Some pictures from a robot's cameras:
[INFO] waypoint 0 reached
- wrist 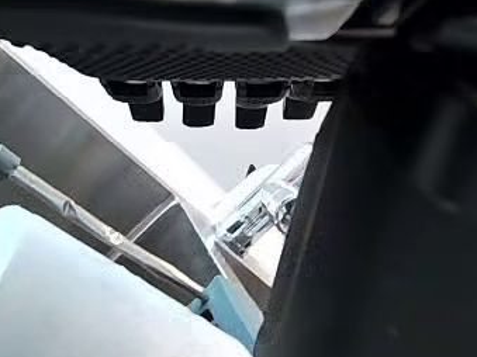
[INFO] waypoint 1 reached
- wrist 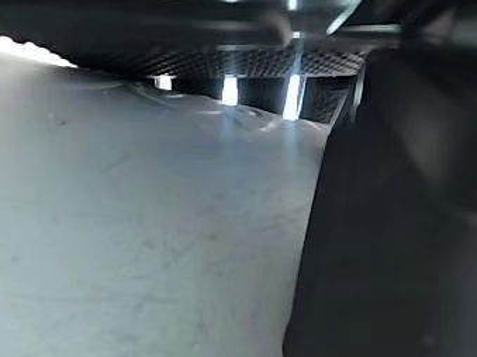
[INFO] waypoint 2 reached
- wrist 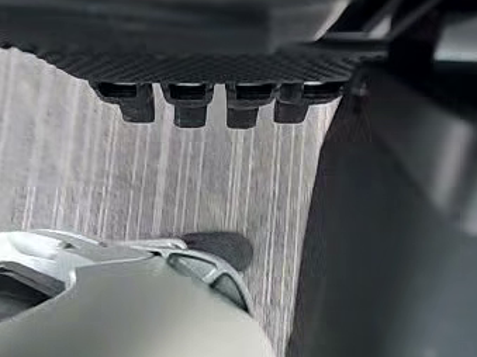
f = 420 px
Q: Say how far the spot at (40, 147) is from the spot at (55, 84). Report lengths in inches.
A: 3.7 in
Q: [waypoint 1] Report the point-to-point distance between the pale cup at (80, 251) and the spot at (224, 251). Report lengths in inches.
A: 0.9 in
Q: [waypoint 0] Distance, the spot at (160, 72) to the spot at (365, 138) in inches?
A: 1.6 in
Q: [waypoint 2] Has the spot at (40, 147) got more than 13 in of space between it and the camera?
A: Yes
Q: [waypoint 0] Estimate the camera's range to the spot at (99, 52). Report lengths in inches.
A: 2.5 in
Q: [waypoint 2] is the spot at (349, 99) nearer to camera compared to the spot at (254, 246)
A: Yes
